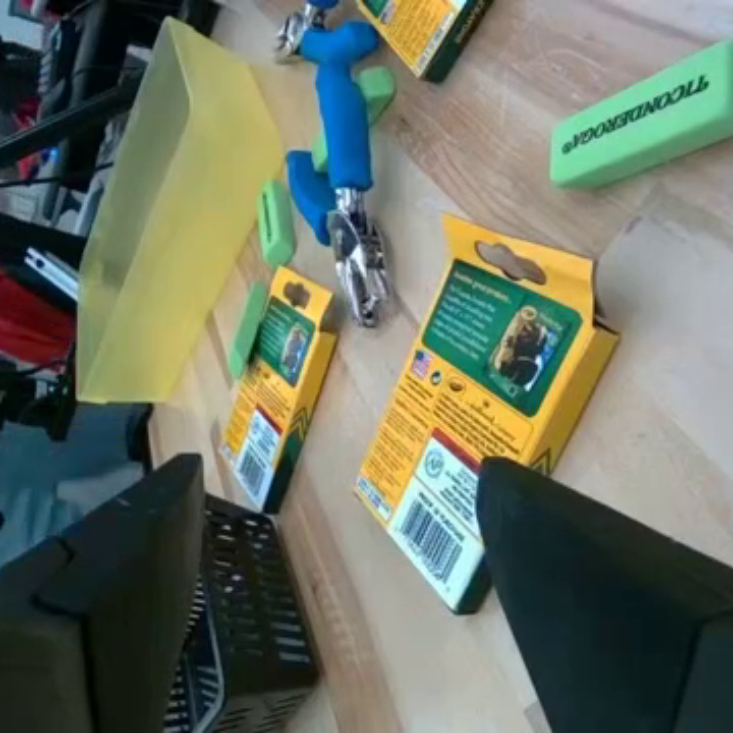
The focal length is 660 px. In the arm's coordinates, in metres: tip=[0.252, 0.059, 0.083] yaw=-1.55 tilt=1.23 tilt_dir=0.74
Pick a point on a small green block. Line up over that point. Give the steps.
Small green block: pixel (275, 235)
Going straight down, the gripper lands at: (708, 533)
Offset right in the image ≈ -0.189 m
Offset up in the image ≈ 0.198 m
Image right, in the arm's axes = (cos(yaw), sin(yaw)) = (cos(-1.55), sin(-1.55)) = (0.021, -1.000)
Image up, in the arm's axes = (-sin(yaw), cos(yaw)) = (1.000, 0.021)
Move = offset right * image right + offset up * image up = -0.189 * (0.021, -1.000) + 0.198 * (1.000, 0.021) = (0.194, 0.193) m
Target = tip + move = (0.252, 0.059) + (0.194, 0.193) = (0.446, 0.252) m
Distance to move = sqrt(0.194^2 + 0.193^2) = 0.274 m
Lined up already (within 0.02 m)? 0.274 >= 0.02, so no
